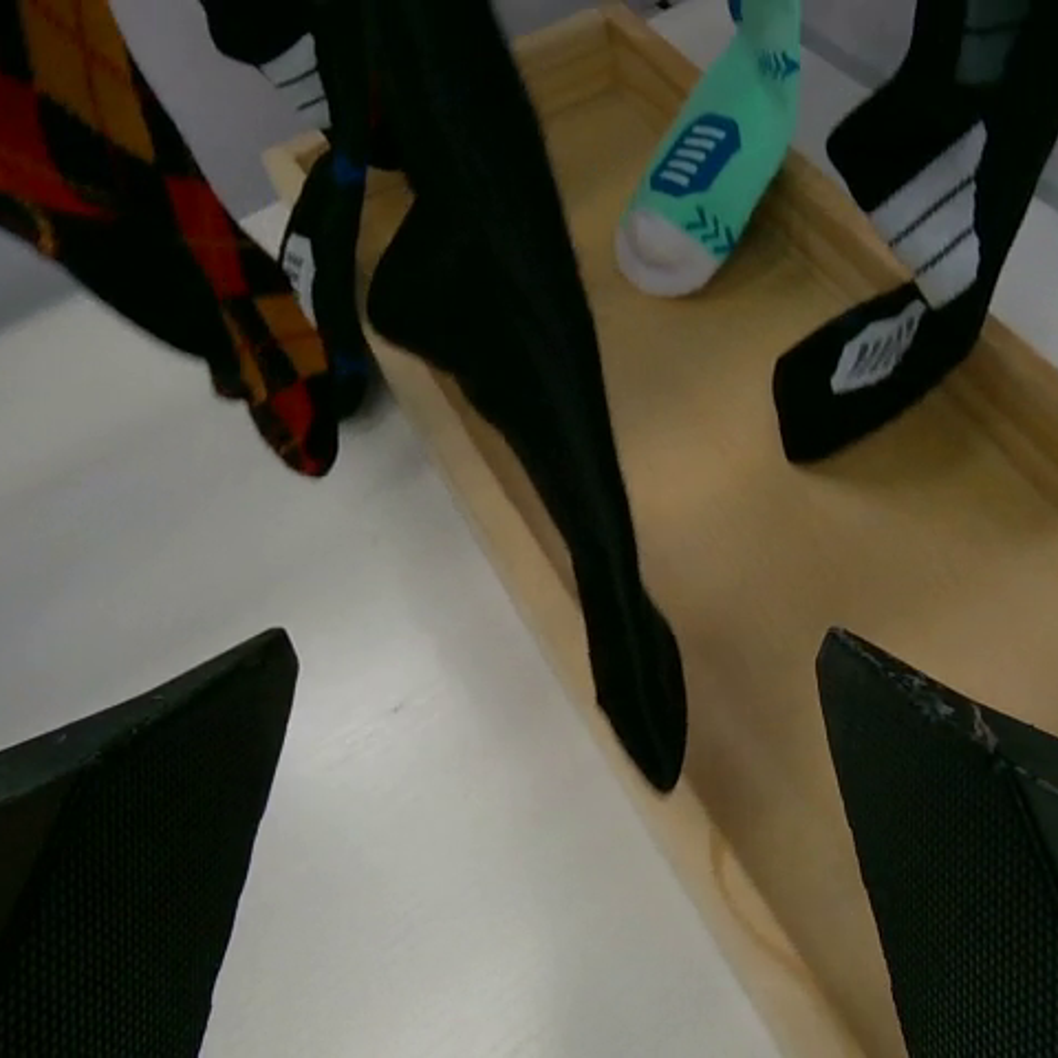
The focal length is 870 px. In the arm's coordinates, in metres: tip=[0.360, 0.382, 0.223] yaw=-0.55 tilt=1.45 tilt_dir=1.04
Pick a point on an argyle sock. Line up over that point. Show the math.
Argyle sock: at (14, 111)
Going straight down, the gripper lands at: (616, 889)
Gap right in the picture ≈ -0.113 m
Gap up in the picture ≈ 0.111 m
Picture right, in the arm's axes = (cos(yaw), sin(yaw)) = (cos(-0.55), sin(-0.55)) = (0.853, -0.523)
Picture up, in the arm's axes = (-sin(yaw), cos(yaw)) = (0.523, 0.853)
Move = gap right × picture right + gap up × picture up = -0.113 × (0.853, -0.523) + 0.111 × (0.523, 0.853) = (-0.038, 0.154) m
Target = tip + move = (0.360, 0.382) + (-0.038, 0.154) = (0.322, 0.536) m
Distance to move = √((-0.038)² + 0.154²) = 0.159 m
Lined up before moving (within 0.02 m)? 0.159 ≥ 0.02, so no
